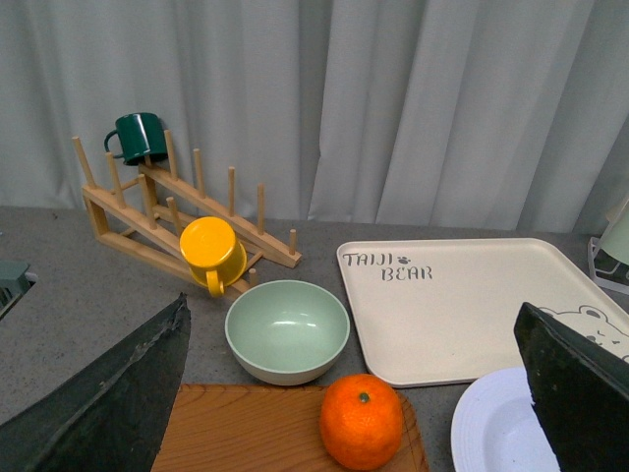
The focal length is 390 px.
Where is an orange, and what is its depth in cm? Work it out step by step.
Pixel: (361, 420)
Opposite edges: (319, 421), (402, 421)
Apparent size = 402 − 319 = 83 px
True size ≈ 6.9 cm
Distance from the camera = focal length × true size / apparent size = 390 × 6.9 / 83 = 32.4 cm
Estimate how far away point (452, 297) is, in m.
0.566
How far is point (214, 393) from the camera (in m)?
0.399
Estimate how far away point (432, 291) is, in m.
0.574
